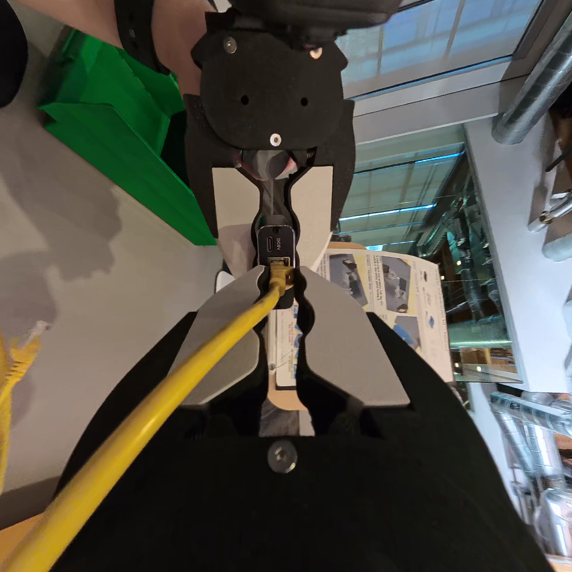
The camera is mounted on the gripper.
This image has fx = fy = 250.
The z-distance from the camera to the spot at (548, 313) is 228 cm.
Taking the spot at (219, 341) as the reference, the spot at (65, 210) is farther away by 20 cm.
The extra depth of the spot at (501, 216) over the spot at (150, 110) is 218 cm.
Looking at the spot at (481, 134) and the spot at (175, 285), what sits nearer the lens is the spot at (175, 285).
